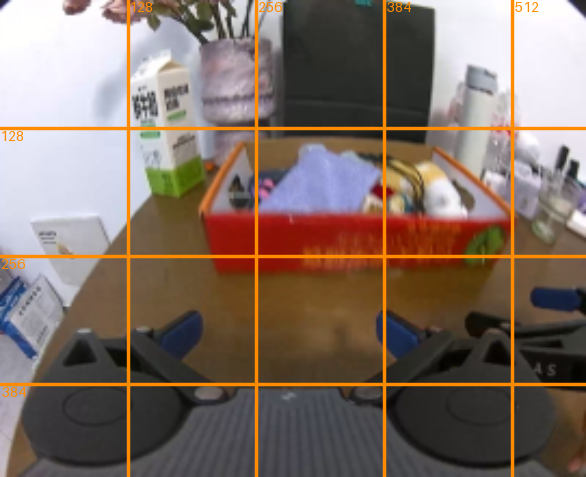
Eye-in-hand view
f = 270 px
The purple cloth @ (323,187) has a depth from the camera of 0.300 m.
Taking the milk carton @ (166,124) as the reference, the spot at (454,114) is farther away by 0.135 m.
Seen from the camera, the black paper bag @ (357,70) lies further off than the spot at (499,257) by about 0.111 m.
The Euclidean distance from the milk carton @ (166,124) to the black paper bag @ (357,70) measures 0.304 m.
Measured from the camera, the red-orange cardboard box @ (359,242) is 0.239 m away.
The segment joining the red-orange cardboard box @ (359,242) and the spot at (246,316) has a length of 0.118 m.
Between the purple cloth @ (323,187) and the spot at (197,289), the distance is 0.172 m.
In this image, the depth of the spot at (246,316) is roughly 0.225 m.
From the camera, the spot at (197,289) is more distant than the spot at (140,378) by 0.193 m.
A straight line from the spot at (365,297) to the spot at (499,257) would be 0.181 m long.
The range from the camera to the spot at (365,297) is 0.240 m.
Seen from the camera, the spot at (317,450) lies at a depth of 0.041 m.
